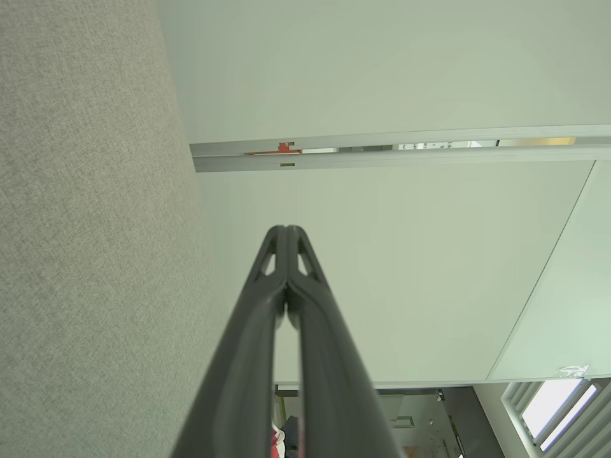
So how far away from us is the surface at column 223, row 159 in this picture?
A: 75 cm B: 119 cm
A: 75 cm
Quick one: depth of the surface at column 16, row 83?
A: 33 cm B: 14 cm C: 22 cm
B: 14 cm
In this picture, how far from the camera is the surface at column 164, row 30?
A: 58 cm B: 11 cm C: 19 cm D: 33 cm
A: 58 cm
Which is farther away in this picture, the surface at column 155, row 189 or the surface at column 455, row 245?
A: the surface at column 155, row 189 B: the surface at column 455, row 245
B: the surface at column 455, row 245
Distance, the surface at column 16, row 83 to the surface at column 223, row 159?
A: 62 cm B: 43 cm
A: 62 cm
